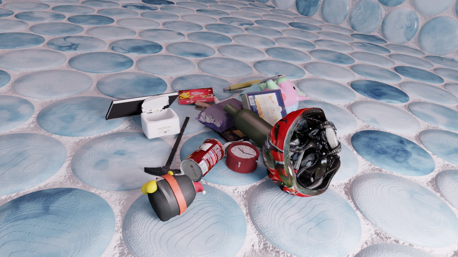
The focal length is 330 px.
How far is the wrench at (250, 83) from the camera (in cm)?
137.6
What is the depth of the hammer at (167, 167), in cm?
99.1
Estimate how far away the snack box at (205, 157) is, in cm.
88.4
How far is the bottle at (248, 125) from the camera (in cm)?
99.9
